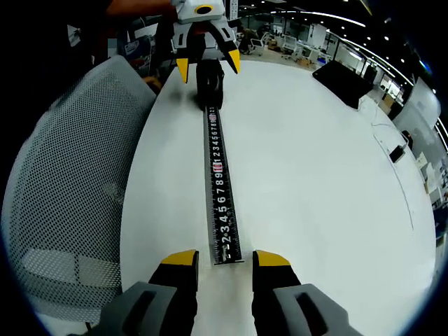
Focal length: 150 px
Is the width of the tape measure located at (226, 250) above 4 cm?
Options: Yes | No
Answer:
No
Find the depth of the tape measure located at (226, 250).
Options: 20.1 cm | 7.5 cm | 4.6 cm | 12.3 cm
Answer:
12.3 cm
